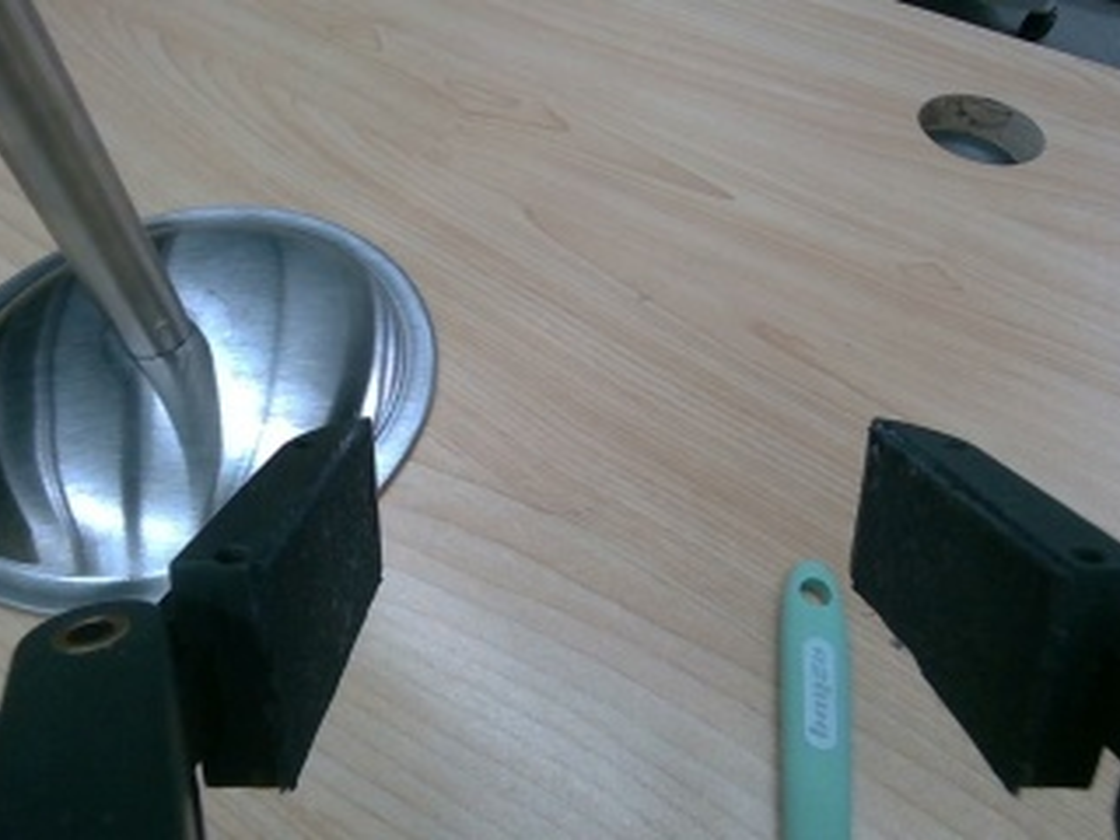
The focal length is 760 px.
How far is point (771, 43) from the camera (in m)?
0.342
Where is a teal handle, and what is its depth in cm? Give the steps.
Position in the image: (810, 649)
Edges: (782, 700), (848, 700)
Span in the image = 848 - 782 = 66 px
Physical span ≈ 1.5 cm
Distance from the camera = focal length * physical span / span in the image = 760 * 1.5 / 66 = 17.3 cm
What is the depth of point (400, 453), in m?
0.207
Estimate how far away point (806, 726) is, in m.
0.164
